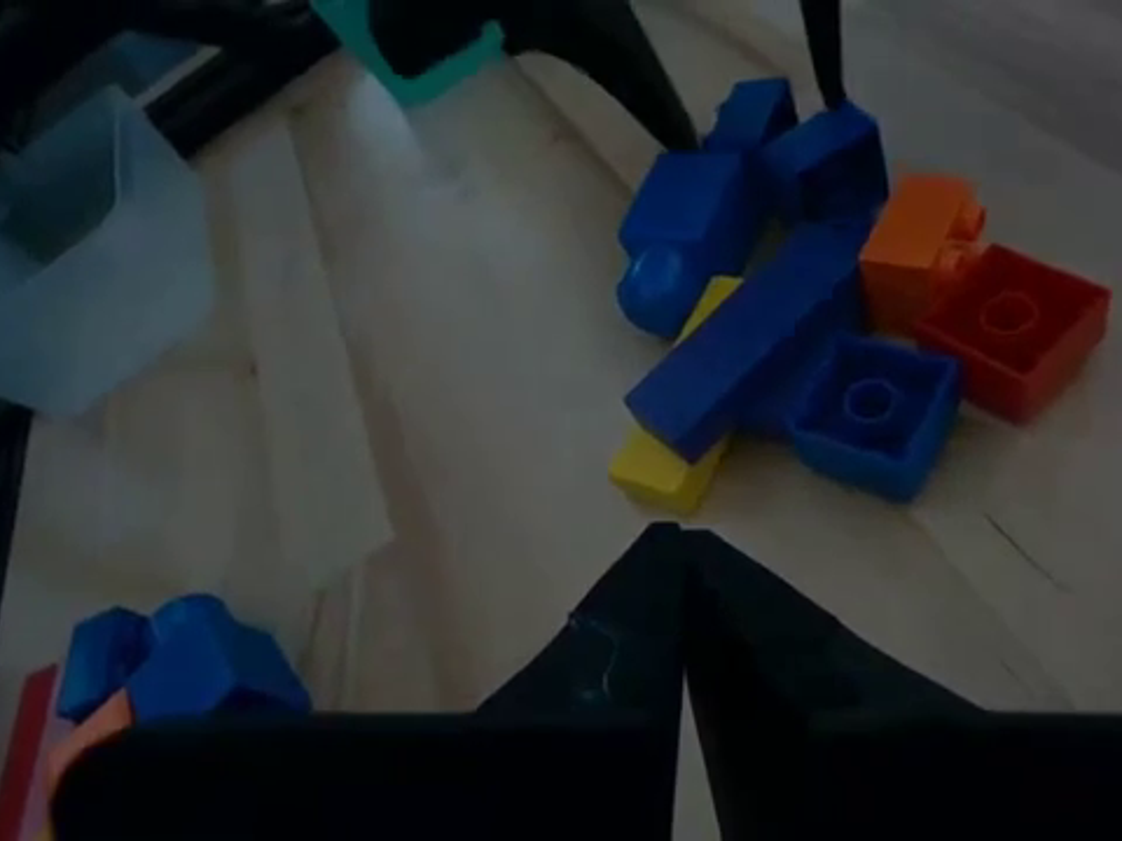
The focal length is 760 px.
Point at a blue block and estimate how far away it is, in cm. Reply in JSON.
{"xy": [875, 412], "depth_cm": 19.4}
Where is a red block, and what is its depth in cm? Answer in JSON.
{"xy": [1020, 318], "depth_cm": 19.0}
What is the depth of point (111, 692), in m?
0.237
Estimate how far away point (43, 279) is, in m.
0.346
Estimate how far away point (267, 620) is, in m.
0.264
